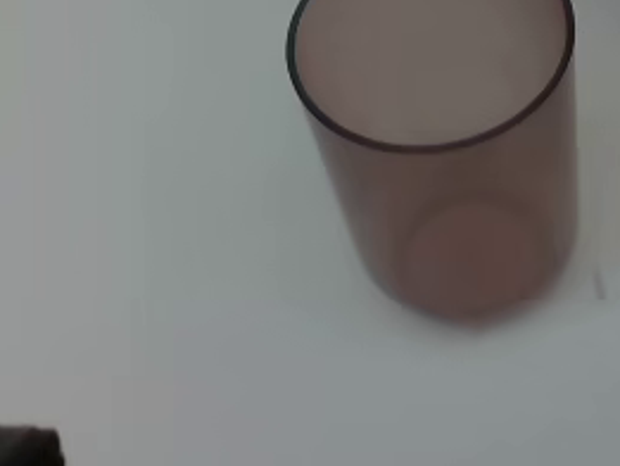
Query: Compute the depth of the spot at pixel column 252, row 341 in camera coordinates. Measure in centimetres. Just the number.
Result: 41.4
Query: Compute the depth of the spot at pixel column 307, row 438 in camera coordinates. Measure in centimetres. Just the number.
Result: 39.6
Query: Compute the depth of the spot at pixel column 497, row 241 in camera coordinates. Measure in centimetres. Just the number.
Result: 36.0
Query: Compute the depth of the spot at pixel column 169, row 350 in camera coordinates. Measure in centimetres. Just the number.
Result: 41.7
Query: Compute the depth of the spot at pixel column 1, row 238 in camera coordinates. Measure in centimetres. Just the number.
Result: 44.8
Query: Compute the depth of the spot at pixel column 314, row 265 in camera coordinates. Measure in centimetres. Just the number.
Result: 42.3
